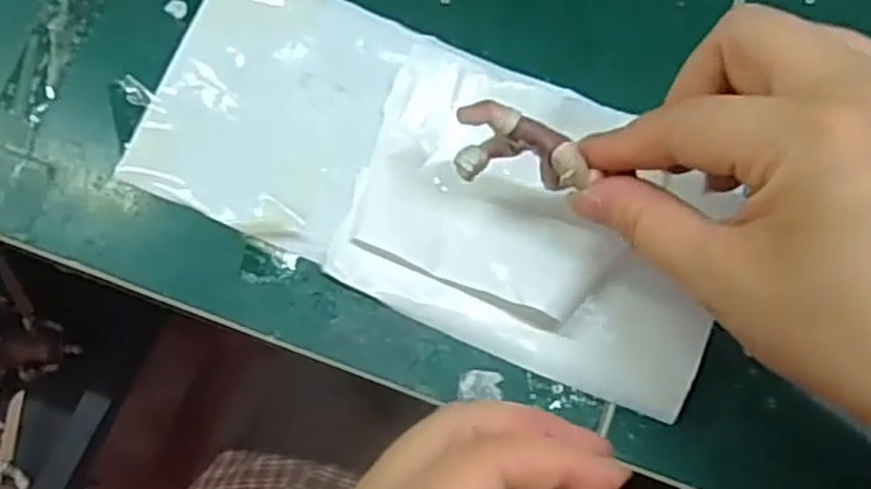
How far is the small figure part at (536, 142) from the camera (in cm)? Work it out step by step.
Endpoints: (454, 159), (594, 174)
Real span ≈ 4.6 cm
Span in pixels = √((594 − 454)² + (174 − 159)²) = 141 px
Focal length ≈ 810 px
Distance from the camera = focal length × real span ÷ span in pixels = 810 × 4.6 ÷ 141 = 26.4 cm
